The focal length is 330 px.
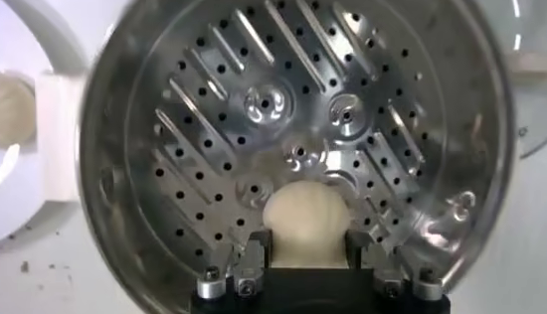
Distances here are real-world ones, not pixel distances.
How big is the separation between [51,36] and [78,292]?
317 mm

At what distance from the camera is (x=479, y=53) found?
22.6 cm

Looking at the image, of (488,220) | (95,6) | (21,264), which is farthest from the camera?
(21,264)

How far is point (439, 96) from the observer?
0.293 metres

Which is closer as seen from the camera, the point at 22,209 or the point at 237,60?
the point at 237,60

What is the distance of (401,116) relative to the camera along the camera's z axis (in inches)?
11.62

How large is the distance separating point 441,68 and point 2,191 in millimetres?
481

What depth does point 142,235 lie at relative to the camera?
255 millimetres

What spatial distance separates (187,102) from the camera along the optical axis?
263mm

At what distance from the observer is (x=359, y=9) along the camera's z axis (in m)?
0.266

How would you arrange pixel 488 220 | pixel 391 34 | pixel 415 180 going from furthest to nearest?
1. pixel 415 180
2. pixel 391 34
3. pixel 488 220

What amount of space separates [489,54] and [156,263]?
0.936 ft

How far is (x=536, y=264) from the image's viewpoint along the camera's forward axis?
0.552 meters

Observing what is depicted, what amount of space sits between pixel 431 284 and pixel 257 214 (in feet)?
0.575

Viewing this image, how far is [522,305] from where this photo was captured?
1.860ft

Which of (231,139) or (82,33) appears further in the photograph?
(82,33)

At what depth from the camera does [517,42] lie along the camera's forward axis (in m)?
0.458

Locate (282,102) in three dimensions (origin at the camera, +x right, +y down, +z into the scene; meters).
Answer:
(0.008, -0.045, 0.274)

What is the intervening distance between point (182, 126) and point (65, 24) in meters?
0.226

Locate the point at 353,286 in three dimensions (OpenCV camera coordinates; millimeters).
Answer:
(37, 60, 150)

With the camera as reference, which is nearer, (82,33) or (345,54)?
(345,54)

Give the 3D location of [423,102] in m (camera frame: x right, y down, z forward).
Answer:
(0.138, -0.050, 0.296)

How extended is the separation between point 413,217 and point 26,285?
47.3 centimetres
